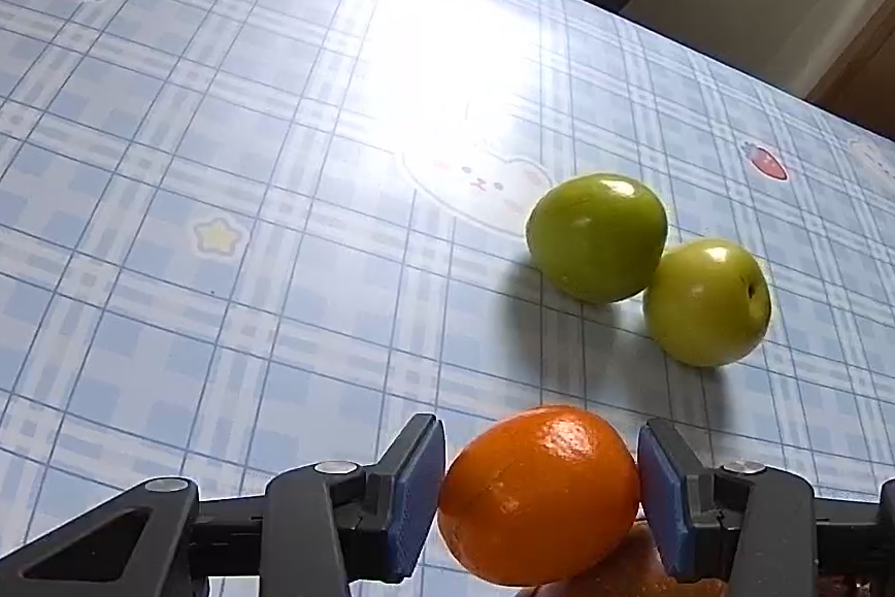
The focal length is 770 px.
If you set aside whichever of the orange located at (538, 499) and the green apple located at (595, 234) is farther from the camera, is the orange located at (538, 499) what remains?
yes
If a point cloud filter discards everything beyond a cutoff distance, which of the orange located at (538, 499) or the green apple could survive while the other is cut?
the orange
To drop the green apple out of the shot soonest, which way should the camera pan, right or left?
left
Suppose the image is mirrored across its vertical midline. Is the green apple then right or left of centre?
left
